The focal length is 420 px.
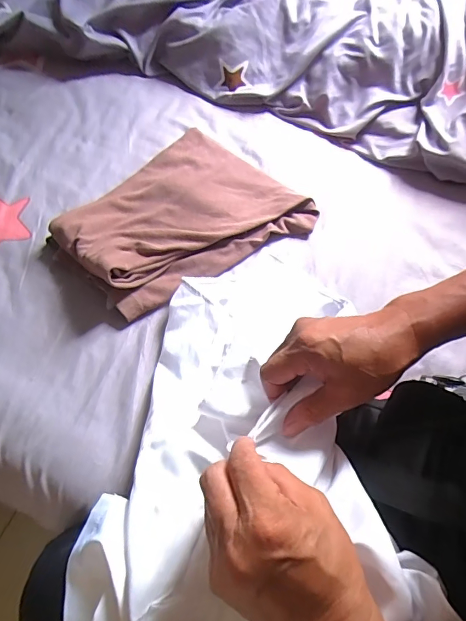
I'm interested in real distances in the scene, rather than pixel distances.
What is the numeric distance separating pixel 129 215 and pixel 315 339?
0.384m

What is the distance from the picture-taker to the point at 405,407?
385 mm

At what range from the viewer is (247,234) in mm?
595

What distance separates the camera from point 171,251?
0.565 m

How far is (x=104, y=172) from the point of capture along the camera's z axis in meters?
0.670

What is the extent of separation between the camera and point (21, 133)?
71.3cm

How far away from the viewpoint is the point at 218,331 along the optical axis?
50.7 cm

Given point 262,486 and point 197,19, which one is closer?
point 262,486

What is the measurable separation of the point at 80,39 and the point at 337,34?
1.474ft

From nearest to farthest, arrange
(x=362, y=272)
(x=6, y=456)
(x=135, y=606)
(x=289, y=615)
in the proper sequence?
(x=289, y=615), (x=135, y=606), (x=6, y=456), (x=362, y=272)

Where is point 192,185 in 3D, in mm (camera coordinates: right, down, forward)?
(-60, -187, 624)

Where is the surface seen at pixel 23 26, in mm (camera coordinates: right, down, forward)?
(-387, -524, 771)

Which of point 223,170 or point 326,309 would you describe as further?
point 223,170

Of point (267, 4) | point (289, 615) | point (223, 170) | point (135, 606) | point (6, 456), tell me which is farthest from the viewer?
point (267, 4)

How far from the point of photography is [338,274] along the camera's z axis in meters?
0.584

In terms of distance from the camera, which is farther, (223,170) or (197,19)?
(197,19)

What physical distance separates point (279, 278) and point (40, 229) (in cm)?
35.6

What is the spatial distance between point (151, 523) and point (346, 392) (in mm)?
194

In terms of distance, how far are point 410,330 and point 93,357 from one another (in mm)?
380

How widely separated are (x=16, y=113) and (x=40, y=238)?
0.987 feet

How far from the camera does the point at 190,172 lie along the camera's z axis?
2.105ft

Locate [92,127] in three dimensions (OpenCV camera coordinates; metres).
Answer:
(-0.241, -0.315, 0.721)

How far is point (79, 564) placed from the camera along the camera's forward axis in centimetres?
35.4
